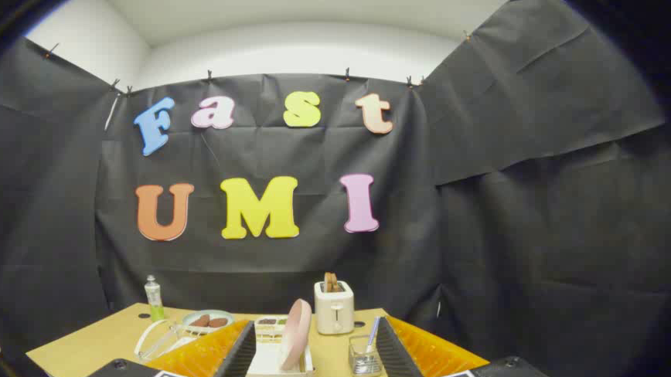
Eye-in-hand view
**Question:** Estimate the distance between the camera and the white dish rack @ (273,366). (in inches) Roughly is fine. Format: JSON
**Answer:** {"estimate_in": 17}

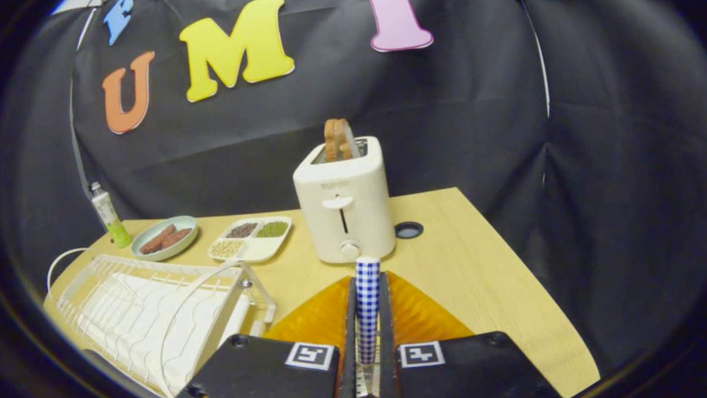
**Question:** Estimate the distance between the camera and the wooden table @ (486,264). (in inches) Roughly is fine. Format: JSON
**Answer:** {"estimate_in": 12}

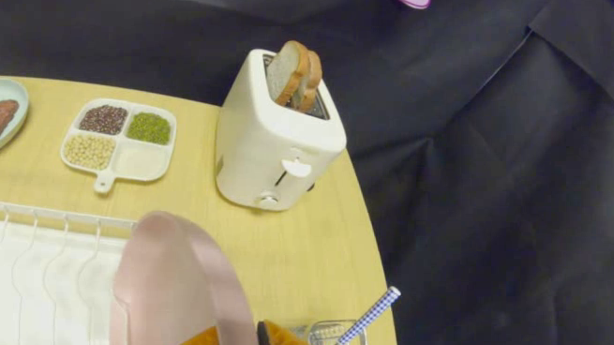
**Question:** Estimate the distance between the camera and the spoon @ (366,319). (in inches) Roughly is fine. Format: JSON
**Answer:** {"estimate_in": 10}

